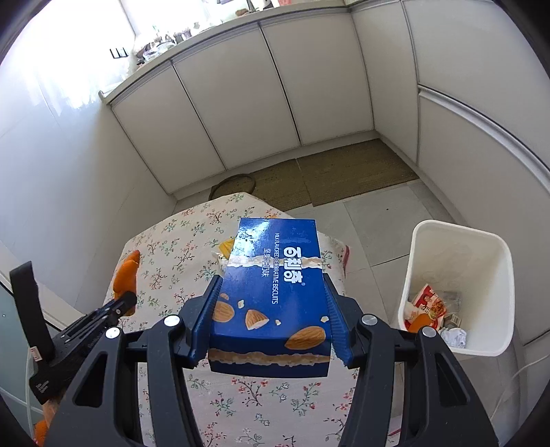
estimated depth of point 391,113 = 68.1 cm
further back: the box at 275,292 or point 389,181 = point 389,181
closer to camera (point 310,337 vs point 340,389) = point 310,337
Euclidean distance the box at 275,292 to point 194,401 = 29.3 cm
measured depth of point 131,292 = 20.5 cm
